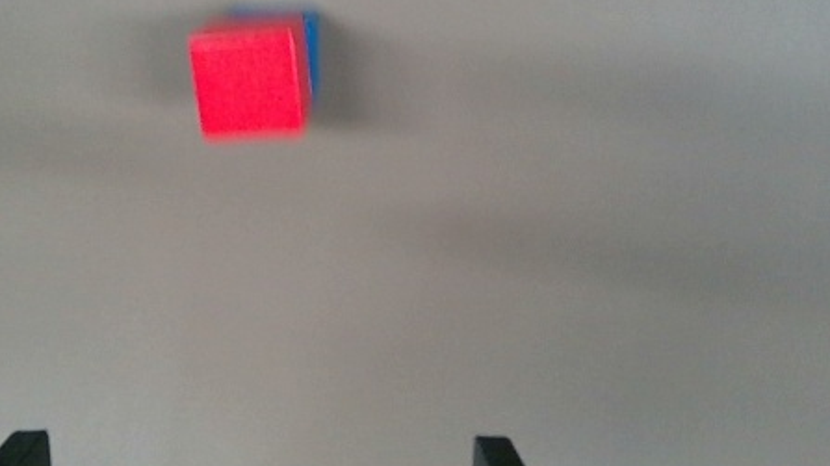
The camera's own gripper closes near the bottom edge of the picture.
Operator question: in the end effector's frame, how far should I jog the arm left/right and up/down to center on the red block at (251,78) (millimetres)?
left by 18, up by 92
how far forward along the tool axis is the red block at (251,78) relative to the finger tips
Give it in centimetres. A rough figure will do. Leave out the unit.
19
